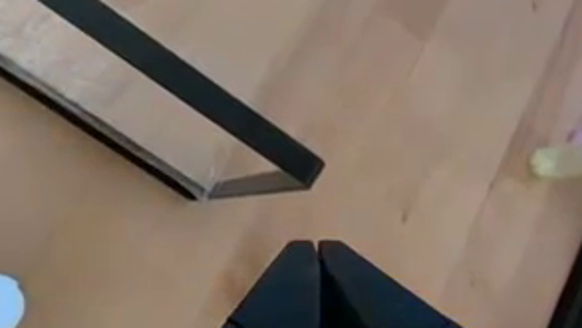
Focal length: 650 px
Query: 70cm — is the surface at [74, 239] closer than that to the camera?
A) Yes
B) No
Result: A) Yes
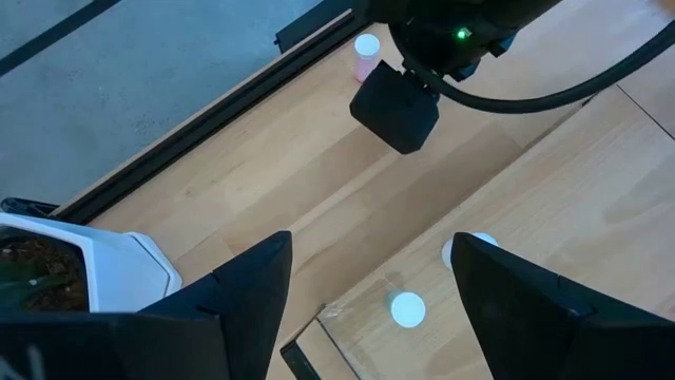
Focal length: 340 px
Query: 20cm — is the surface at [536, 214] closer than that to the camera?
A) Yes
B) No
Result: B) No
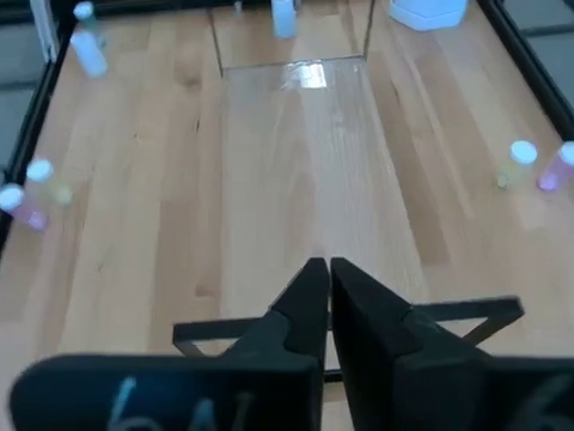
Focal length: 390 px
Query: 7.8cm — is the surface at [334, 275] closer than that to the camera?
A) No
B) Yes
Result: A) No
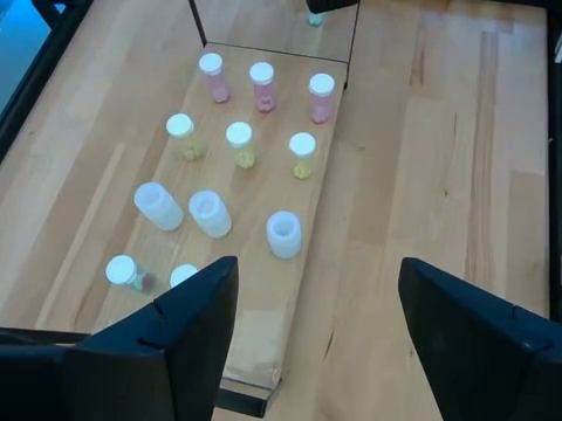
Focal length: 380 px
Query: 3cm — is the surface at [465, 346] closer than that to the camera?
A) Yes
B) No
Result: B) No
